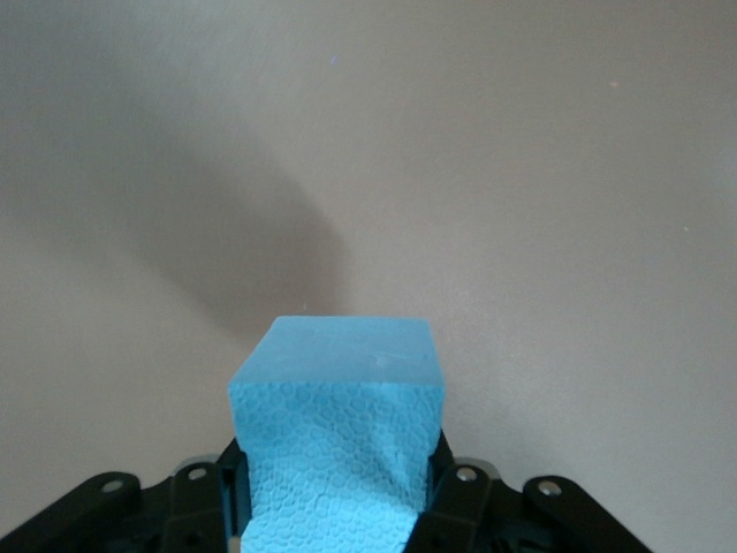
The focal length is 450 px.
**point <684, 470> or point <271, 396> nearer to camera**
point <271, 396>

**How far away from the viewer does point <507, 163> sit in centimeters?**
around 25.4 centimeters

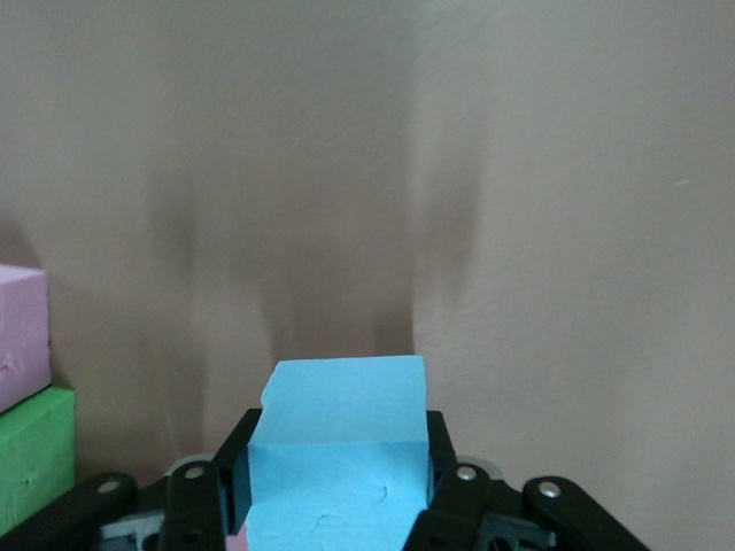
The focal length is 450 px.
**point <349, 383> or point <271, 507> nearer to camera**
point <271, 507>

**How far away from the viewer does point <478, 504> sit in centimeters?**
around 10.1 centimeters

